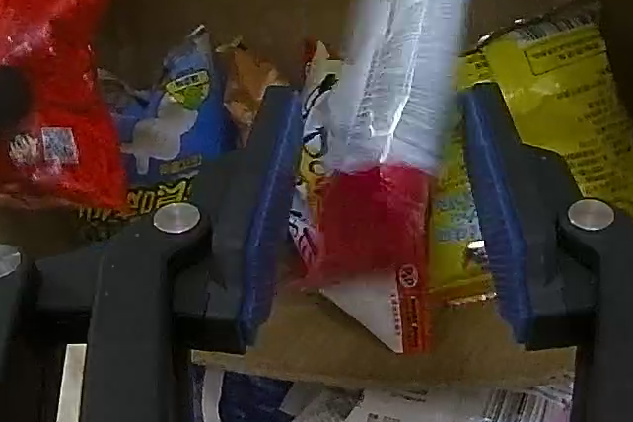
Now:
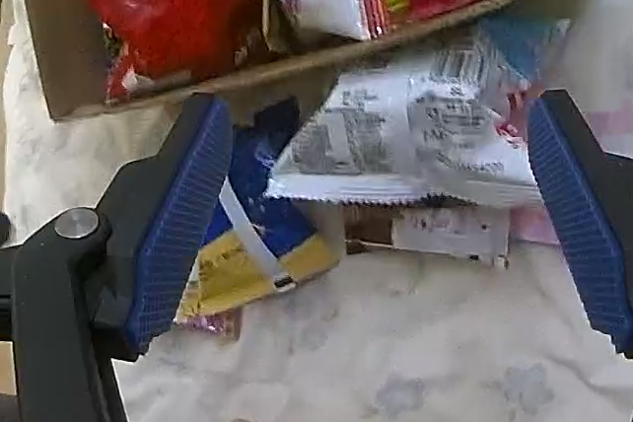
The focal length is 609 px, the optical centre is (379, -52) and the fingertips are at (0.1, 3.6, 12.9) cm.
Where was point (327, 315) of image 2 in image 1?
out of view
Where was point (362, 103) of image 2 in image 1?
out of view
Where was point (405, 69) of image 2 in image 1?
[449, 406]
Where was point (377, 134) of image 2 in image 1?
out of view
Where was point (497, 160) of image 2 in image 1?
out of view
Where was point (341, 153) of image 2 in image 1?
out of view
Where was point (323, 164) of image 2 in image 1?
out of view
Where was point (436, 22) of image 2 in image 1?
[495, 356]
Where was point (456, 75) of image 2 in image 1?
out of view
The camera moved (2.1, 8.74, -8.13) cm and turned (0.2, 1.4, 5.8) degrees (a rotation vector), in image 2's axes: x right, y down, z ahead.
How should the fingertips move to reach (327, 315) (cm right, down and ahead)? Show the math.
Match in image 1: out of view, so can't triangulate
Estimated depth: about 25.1 cm
Right of the camera: about -2.4 cm
Down from the camera: about 17.5 cm
From the fingertips = (right, down, depth) - fingertips = (-2.4, 17.5, 25.1) - (0.1, 3.6, 12.9) = (-2.5, 13.9, 12.2) cm
Would closing now pinch that exact spot? no
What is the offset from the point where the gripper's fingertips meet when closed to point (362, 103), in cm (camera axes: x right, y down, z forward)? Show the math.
Match in image 1: out of view, so can't triangulate
Estimated depth: about 22.0 cm
Right of the camera = (x - centre x) * depth / focal length = (362 - 379) * 22.0 / 609 = -0.6 cm
Down from the camera = (y - centre y) * depth / focal length = (103 - (-52)) * 22.0 / 609 = 5.6 cm
From the fingertips = (right, down, depth) - fingertips = (-0.6, 5.6, 22.0) - (0.1, 3.6, 12.9) = (-0.7, 2.0, 9.1) cm
Would closing now pinch that exact spot? no
